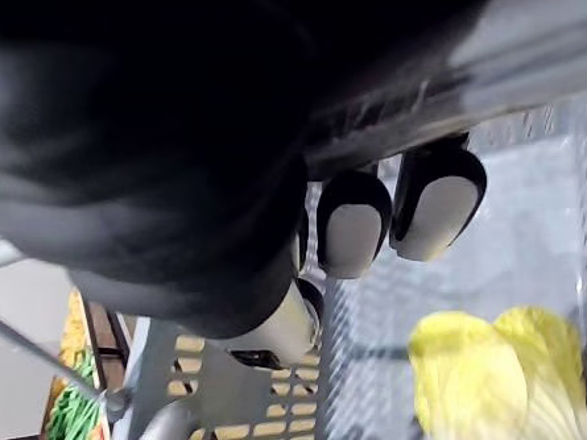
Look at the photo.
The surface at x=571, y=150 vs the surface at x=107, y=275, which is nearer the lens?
The surface at x=107, y=275.

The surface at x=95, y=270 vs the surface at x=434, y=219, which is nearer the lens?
The surface at x=95, y=270.

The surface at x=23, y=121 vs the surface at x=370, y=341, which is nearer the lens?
The surface at x=23, y=121.

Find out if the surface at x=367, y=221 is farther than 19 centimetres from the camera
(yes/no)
No.

